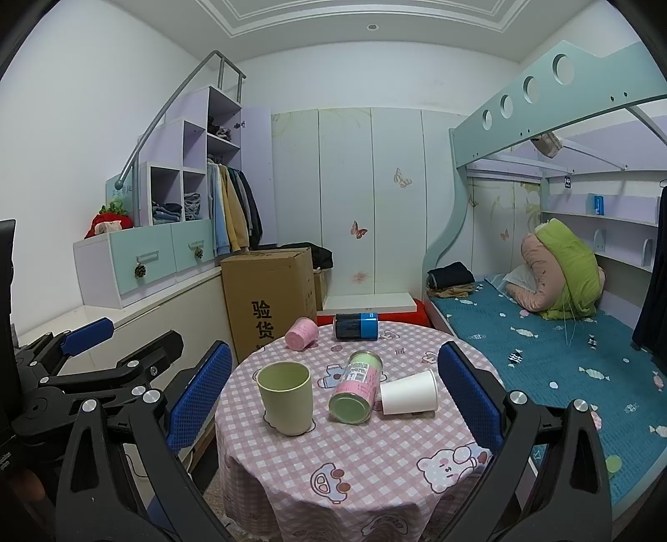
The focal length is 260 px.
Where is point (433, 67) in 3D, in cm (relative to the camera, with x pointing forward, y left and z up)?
(155.3, -85.6, 173.8)

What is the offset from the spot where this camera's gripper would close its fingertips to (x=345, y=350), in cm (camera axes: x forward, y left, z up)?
(48.0, -3.0, -15.5)

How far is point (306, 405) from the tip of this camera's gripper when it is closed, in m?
0.258

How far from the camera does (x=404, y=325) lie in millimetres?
708

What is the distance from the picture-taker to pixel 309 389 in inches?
13.28

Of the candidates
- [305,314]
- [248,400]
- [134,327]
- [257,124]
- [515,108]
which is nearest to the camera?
[248,400]

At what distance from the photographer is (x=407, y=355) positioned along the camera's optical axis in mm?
560

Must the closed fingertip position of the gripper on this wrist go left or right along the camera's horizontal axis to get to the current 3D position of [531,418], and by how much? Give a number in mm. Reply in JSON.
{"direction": "right", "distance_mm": 61}

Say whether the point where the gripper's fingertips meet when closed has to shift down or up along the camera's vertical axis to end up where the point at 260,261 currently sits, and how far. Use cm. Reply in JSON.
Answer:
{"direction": "up", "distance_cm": 9.0}

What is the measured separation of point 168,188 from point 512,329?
1.977 metres

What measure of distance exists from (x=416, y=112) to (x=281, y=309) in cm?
175.2

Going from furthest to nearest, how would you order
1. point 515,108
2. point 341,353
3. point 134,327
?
point 515,108 → point 134,327 → point 341,353

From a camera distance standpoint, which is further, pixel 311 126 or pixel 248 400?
pixel 311 126

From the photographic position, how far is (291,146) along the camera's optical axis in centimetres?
181.5

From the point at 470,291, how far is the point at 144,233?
197.1 centimetres

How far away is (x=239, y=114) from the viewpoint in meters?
1.685

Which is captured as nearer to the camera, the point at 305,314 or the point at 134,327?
the point at 134,327

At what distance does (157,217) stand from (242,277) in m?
0.547

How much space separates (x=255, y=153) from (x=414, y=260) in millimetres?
1486

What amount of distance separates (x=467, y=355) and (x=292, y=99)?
6.893 feet

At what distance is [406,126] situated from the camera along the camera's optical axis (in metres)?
1.704

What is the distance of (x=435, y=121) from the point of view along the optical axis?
5.471 ft

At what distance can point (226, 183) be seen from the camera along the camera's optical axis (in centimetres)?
144.9

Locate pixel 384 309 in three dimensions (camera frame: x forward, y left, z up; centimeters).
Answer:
(169.5, -34.4, -24.9)

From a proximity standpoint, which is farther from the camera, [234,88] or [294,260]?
[234,88]

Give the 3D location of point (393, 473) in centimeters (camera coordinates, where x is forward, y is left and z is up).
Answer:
(25.6, -8.0, -26.6)

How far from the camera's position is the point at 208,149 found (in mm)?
1538
